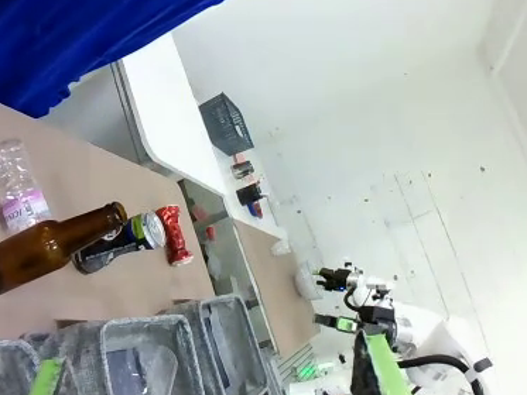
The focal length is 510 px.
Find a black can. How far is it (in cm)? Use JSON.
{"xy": [141, 233], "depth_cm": 70.2}
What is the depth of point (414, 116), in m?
3.39
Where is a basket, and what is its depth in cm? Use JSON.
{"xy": [223, 120], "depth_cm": 217.0}
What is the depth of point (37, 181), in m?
0.74
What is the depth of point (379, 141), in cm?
347.4
